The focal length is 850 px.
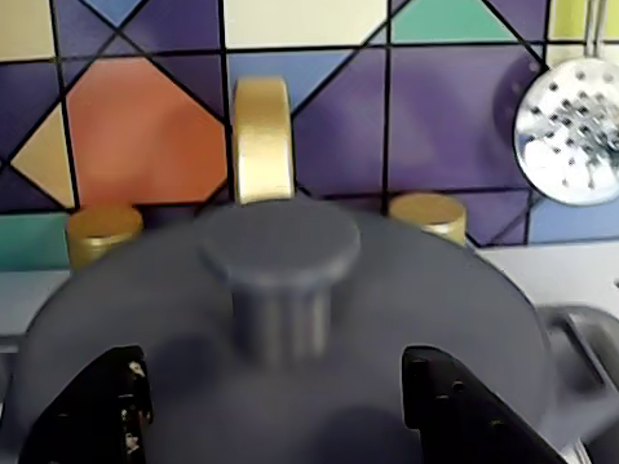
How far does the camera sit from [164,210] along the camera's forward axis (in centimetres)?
33.1

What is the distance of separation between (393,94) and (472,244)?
7.6 cm

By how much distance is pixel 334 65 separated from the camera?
0.306 metres

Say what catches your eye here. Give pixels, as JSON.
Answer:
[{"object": "pot", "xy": [452, 299]}, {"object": "lid", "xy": [283, 325]}]

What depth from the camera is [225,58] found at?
0.302 metres

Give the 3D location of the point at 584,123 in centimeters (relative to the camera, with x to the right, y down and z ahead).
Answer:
(10.3, -4.1, 31.2)

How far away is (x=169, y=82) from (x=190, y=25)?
0.023 meters

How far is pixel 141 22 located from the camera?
0.294 metres

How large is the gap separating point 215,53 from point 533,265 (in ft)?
0.505

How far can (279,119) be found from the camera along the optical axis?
237mm

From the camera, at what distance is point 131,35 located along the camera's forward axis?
0.973ft

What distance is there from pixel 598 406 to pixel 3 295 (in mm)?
226

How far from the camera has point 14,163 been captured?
0.320m

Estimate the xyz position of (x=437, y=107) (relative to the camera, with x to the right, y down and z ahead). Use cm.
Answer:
(4.8, -4.7, 31.8)

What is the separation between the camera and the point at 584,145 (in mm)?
313
